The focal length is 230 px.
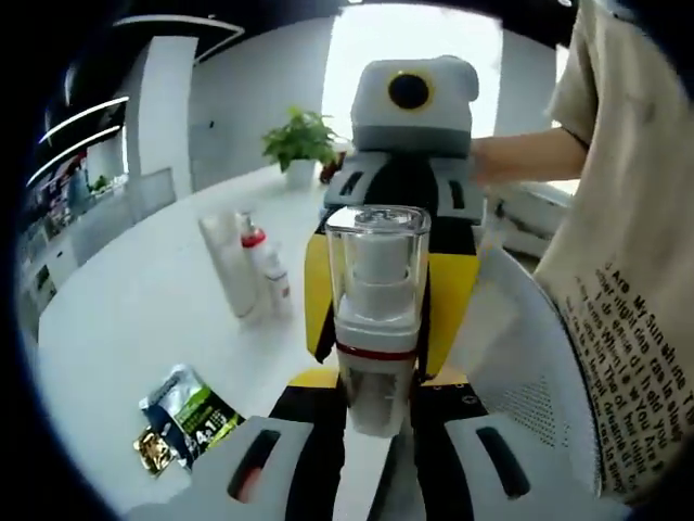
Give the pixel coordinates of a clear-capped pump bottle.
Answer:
(376, 315)

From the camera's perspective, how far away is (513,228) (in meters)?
1.85

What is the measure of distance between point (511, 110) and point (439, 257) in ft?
7.68

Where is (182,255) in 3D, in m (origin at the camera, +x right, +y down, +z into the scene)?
(-0.479, -0.029, 0.445)

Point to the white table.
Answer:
(141, 315)

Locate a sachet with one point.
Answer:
(191, 419)

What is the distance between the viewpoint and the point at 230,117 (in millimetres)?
2013

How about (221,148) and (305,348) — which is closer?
(305,348)

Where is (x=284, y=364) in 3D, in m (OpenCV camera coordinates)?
(-0.111, 0.127, 0.267)

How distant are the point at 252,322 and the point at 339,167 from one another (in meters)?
0.90

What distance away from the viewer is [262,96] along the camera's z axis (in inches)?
73.81

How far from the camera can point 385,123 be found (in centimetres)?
11.8

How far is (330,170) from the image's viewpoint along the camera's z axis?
1016mm

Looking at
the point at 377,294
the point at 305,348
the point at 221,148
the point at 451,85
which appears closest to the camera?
the point at 377,294

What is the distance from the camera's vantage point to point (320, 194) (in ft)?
2.84

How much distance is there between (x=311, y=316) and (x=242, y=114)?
3065 mm

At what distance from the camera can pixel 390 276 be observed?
2.32 inches

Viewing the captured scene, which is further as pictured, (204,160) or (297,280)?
(204,160)

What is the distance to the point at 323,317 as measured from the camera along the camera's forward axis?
0.263ft

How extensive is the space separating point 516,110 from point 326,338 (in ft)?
7.89

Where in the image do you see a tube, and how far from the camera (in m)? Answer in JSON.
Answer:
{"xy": [228, 267], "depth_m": 0.243}
